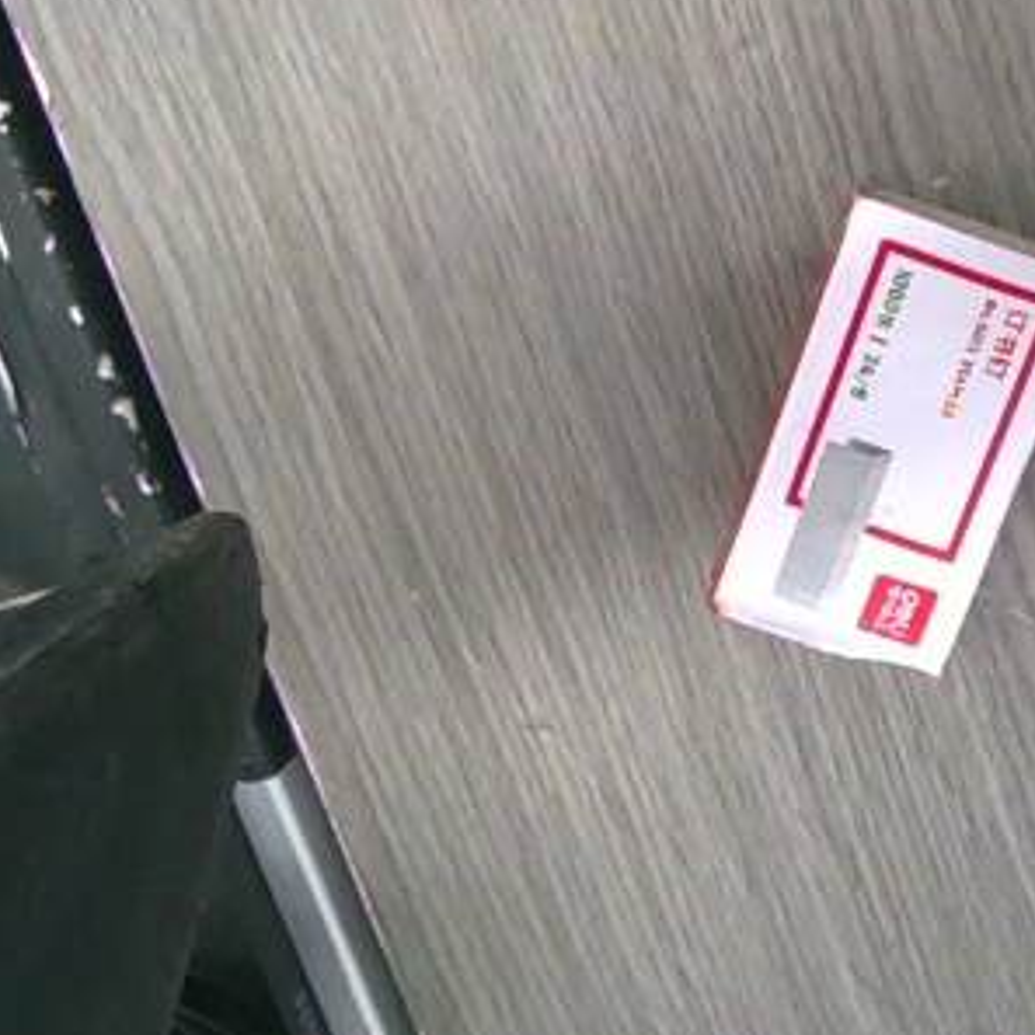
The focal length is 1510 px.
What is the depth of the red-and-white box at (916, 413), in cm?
22.7
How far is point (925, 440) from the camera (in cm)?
22.0
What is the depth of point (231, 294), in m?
0.245
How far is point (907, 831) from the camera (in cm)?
25.5
